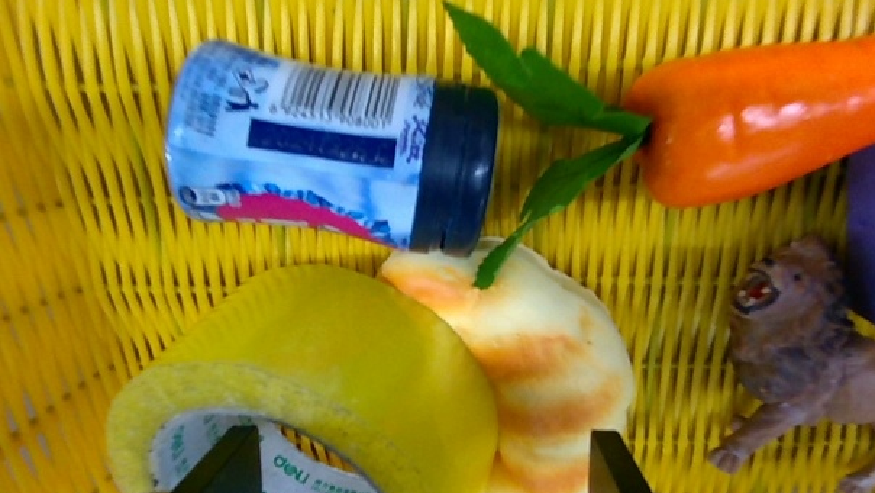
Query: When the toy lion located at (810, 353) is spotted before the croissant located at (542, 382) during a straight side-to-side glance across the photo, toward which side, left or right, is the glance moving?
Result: left
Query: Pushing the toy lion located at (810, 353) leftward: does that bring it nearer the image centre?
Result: yes
